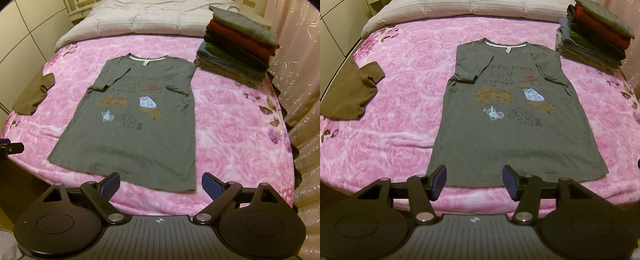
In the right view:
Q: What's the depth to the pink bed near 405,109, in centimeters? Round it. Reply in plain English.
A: The range from the camera to the pink bed near 405,109 is 51 centimeters.
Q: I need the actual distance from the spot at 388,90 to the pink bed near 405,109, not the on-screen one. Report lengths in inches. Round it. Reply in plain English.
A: The direct distance between the spot at 388,90 and the pink bed near 405,109 works out to 5 inches.
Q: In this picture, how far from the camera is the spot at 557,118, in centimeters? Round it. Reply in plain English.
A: Along the camera's viewing axis, the spot at 557,118 is 47 centimeters out.
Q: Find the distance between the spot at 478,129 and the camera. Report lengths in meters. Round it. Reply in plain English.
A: The depth of the spot at 478,129 is 0.46 meters.
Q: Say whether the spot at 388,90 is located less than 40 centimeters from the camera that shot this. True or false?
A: false
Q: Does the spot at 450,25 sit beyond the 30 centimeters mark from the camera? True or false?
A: true
